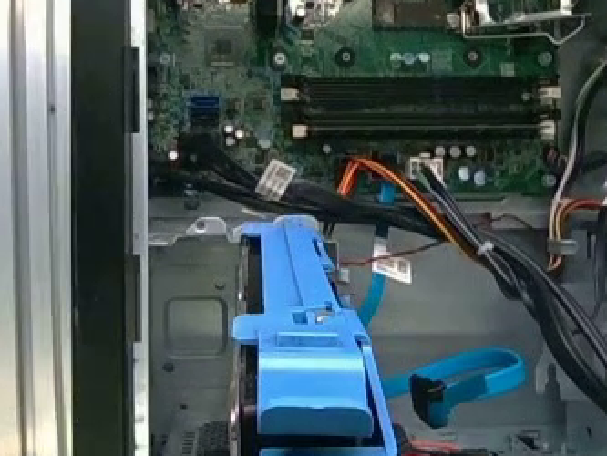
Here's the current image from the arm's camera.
Is pixel column 179, row 307 more in the foreground than pixel column 115, row 323? -> Nope
How far away does pixel column 595, row 192 sit from the point where this was shot, in mm? No need to be exact. -> 443 mm
Compared to pixel column 139, row 112, how much farther from the lens is pixel column 174, row 252, in mm? No need to be exact. -> 167 mm
